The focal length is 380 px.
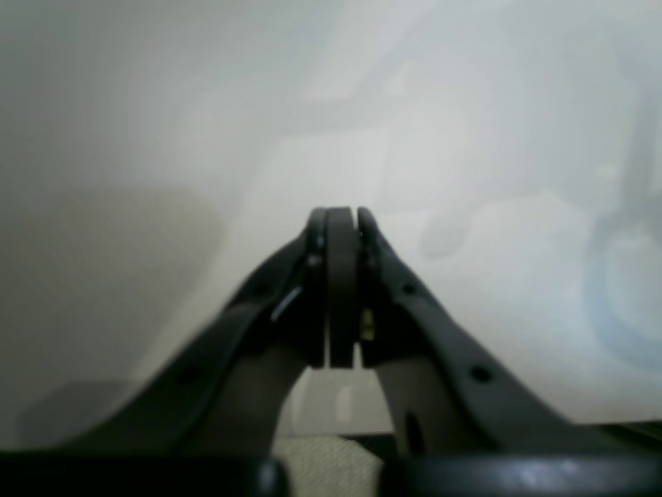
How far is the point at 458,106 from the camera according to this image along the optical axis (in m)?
0.17

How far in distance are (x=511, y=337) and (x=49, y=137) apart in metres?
0.21

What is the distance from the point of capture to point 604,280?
165 millimetres

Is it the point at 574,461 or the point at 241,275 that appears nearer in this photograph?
the point at 574,461

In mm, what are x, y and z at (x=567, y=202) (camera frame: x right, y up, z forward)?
(106, 21, 165)

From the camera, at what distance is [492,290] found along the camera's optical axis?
0.531 feet

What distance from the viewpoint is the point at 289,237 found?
0.522ft

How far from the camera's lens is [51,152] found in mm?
156

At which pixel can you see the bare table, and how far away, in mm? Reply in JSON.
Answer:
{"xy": [98, 139], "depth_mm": 158}

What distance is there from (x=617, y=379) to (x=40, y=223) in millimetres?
257

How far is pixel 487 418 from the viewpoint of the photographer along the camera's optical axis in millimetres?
54

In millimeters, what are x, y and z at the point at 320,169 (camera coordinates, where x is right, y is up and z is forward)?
(-4, 34, 161)

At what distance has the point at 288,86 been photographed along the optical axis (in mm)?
162

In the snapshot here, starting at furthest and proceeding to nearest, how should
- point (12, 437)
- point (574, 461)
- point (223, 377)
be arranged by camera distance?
point (12, 437) → point (223, 377) → point (574, 461)

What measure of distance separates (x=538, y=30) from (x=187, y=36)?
0.16m

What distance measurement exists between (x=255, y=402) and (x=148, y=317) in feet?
0.33

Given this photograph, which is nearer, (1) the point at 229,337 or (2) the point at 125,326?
(1) the point at 229,337

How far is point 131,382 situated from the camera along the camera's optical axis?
0.15 m
